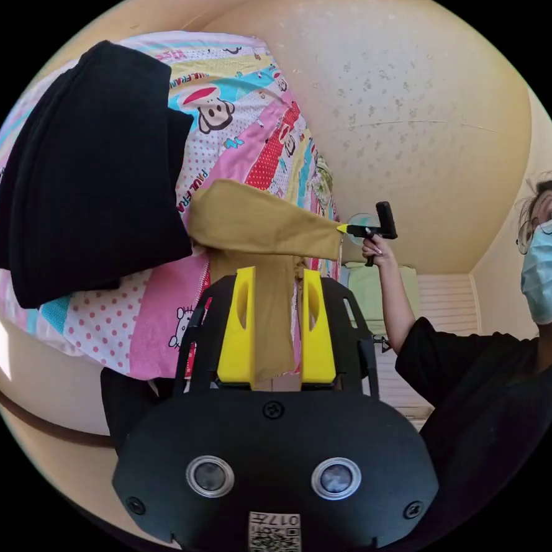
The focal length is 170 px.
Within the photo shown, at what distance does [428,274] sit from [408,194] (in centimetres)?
181.0

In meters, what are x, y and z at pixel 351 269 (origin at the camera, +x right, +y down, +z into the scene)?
(1.165, -0.102, 2.533)

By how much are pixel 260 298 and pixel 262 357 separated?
182 mm

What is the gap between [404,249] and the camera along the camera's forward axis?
199.0cm

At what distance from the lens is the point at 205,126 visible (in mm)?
314

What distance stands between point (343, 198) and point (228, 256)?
5.313 feet

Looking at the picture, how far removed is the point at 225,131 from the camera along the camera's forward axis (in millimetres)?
376

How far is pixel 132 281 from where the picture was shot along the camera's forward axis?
0.713ft

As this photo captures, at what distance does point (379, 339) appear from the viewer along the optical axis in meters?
2.254

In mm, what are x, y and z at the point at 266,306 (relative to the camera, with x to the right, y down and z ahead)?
(-31, 93, 530)

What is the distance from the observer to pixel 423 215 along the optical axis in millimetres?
1427

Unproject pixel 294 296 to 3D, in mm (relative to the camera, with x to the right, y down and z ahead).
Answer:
(79, 91, 764)

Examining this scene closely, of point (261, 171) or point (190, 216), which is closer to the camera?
point (190, 216)

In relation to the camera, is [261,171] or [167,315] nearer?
[167,315]

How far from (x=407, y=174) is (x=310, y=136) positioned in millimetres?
933

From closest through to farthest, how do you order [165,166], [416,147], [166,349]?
[165,166], [166,349], [416,147]

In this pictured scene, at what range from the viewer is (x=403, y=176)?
114.9 cm

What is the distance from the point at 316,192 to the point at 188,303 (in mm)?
1160

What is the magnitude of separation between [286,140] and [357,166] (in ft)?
2.876

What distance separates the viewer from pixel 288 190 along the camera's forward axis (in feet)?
2.342

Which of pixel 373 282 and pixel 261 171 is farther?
pixel 373 282

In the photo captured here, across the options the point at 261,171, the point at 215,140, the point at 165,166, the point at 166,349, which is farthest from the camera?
the point at 261,171

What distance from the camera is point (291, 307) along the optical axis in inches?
27.52
